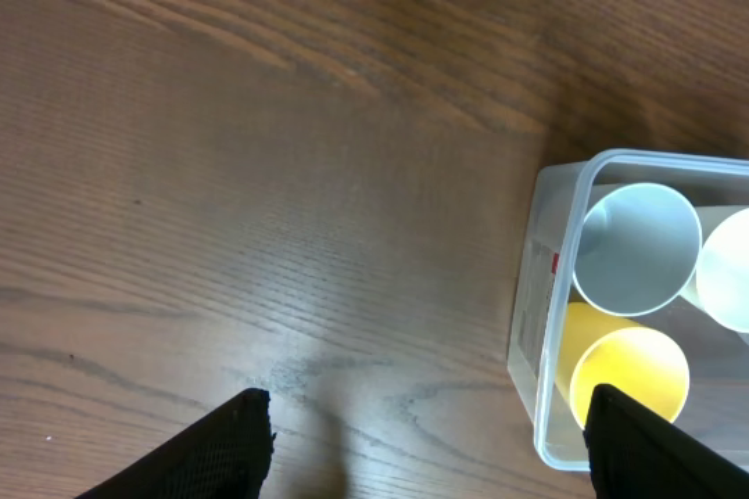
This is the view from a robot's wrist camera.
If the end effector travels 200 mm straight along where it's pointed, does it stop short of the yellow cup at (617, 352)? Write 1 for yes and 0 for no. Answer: 0
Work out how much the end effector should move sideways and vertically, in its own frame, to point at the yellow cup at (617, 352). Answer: right by 4.8 in; down by 4.1 in
